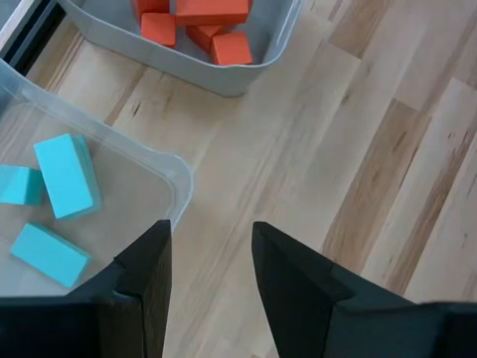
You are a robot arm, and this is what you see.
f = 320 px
Slicing the image top to bottom at a point between the light blue block at 43,249 and the orange cube at 231,53, would the orange cube at 231,53 be in the right or left half?
Right
Turned a quarter turn counterclockwise, would the light blue block at 43,249 sit above the orange cube at 231,53 in the picture?
No
